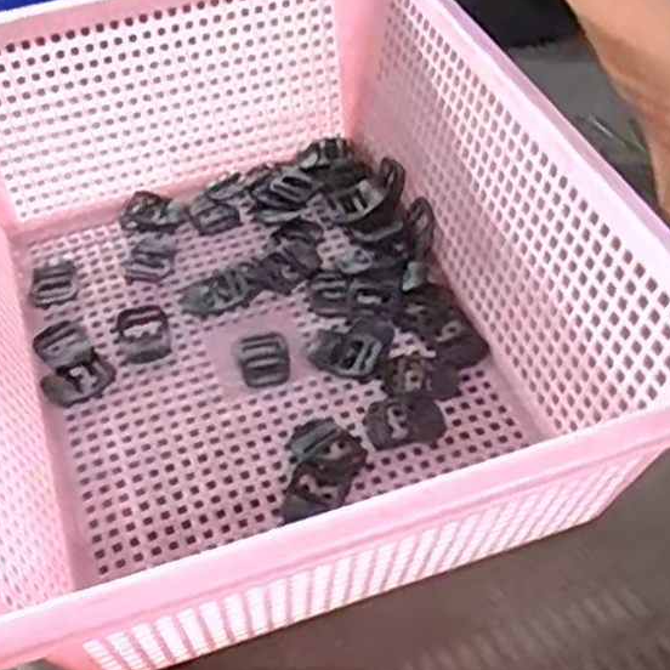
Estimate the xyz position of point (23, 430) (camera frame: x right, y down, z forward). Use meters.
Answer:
(-0.155, 0.048, 0.411)

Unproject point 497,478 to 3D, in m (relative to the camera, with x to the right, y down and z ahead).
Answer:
(0.052, 0.047, 0.274)

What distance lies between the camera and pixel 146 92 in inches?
21.86

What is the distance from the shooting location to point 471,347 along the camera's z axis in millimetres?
479

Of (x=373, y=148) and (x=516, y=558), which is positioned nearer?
(x=516, y=558)

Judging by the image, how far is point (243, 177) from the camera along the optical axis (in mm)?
590

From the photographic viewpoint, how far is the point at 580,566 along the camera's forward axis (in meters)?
0.392

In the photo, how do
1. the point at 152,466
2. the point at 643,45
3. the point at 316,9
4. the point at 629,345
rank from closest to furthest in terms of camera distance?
the point at 629,345, the point at 152,466, the point at 643,45, the point at 316,9

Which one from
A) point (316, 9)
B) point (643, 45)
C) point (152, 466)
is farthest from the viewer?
point (316, 9)

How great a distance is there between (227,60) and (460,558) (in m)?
0.359

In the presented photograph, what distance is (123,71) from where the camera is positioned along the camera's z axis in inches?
21.47

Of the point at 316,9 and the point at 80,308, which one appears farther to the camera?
the point at 316,9

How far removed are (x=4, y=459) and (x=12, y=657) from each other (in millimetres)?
141

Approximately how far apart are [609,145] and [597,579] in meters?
0.348

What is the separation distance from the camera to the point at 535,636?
14.43 inches

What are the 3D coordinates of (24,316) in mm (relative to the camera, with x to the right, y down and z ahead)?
(-187, -11, 503)

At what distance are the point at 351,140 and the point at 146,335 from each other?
0.693 ft

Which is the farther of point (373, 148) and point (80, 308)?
point (373, 148)

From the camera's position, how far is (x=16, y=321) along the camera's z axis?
48.6 centimetres

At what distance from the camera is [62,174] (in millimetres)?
565

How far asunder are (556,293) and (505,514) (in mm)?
112

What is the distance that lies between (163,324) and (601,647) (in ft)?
0.967

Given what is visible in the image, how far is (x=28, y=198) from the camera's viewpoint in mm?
562
